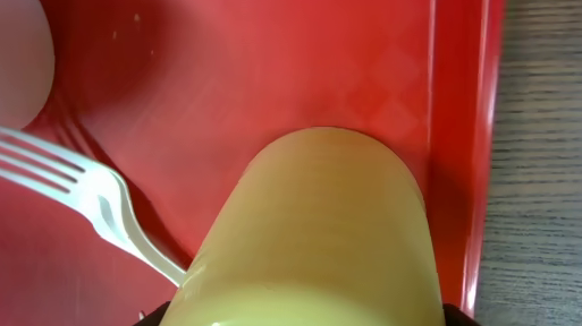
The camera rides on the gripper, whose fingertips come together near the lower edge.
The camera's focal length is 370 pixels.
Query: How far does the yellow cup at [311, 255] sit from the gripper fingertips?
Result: 1.3 in
